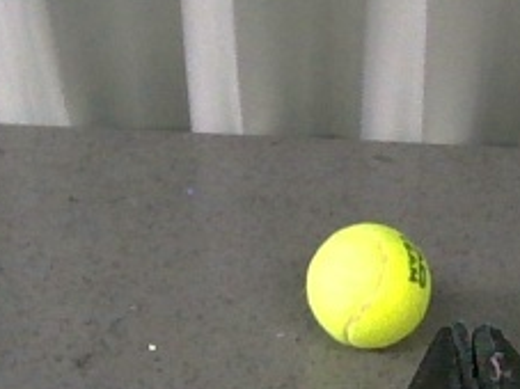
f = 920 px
Operator: need width of the Wilson ball at (367, 282)
Round it.
Robot: about 0.07 m
Operator: Along the viewing direction, how far away is the Wilson ball at (367, 282)? Round it.
Robot: about 0.47 m
